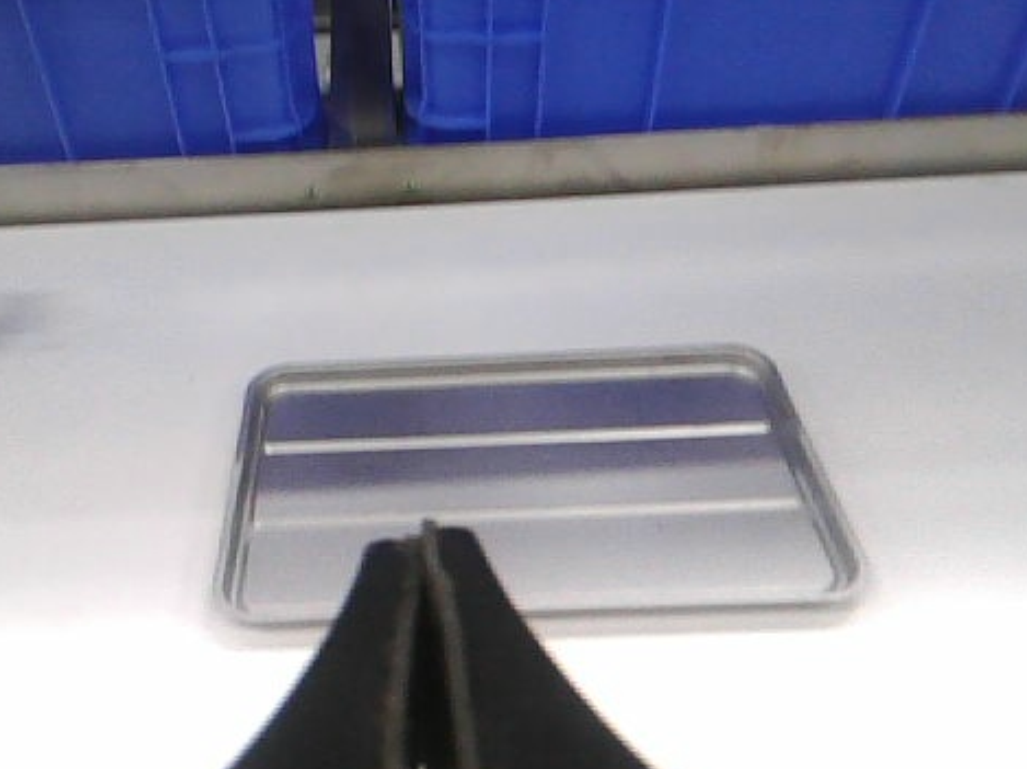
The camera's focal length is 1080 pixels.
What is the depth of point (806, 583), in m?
0.394
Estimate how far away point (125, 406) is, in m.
0.495
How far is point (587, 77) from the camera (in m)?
0.596
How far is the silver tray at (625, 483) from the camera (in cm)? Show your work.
True size ≈ 23.6 cm
Edge pixels: (231, 501), (822, 474)
Size in the image = √((822 − 231)² + (501 − 474)²) = 592 px
Depth = focal length × true size ÷ size in the image = 1080 × 23.6 ÷ 592 = 43.1 cm
